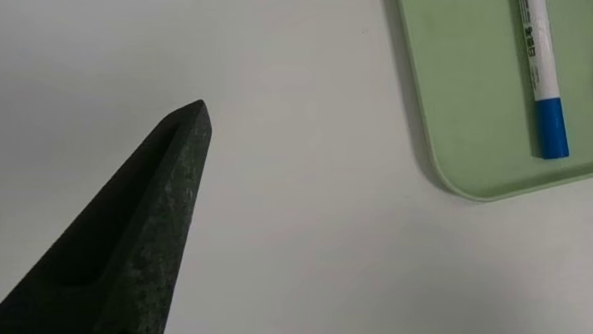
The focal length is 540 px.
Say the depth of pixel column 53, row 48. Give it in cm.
31.8

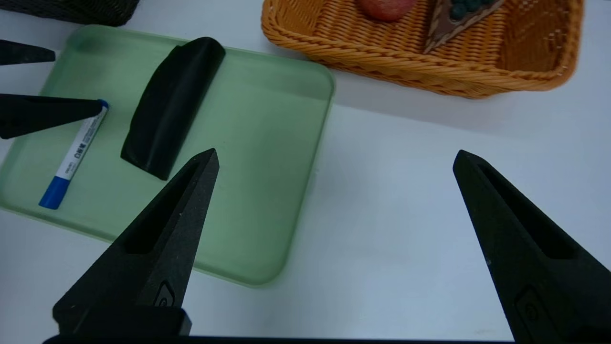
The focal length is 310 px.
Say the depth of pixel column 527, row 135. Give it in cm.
34.5

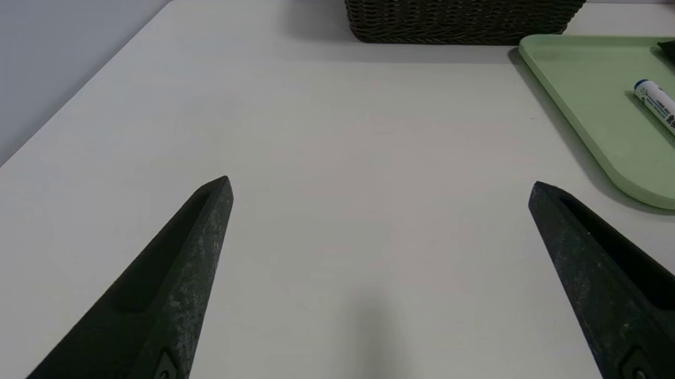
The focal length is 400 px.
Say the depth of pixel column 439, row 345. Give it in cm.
18.4

